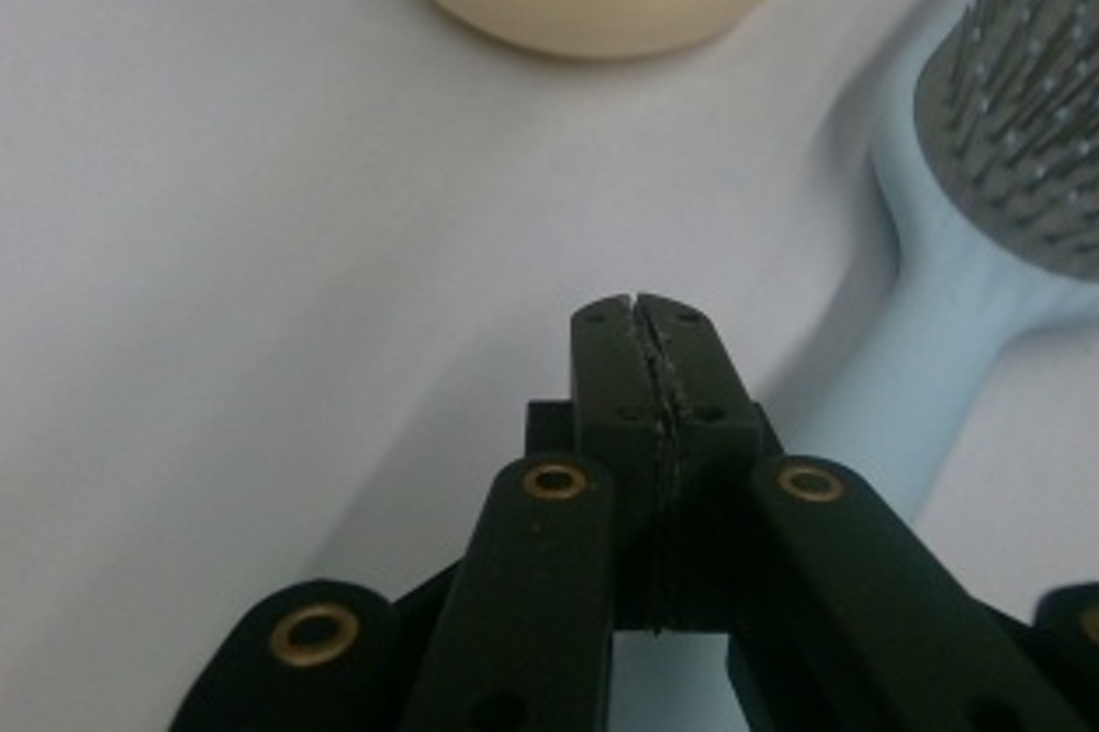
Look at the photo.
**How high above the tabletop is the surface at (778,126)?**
0.0cm

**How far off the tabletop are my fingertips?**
3.3cm

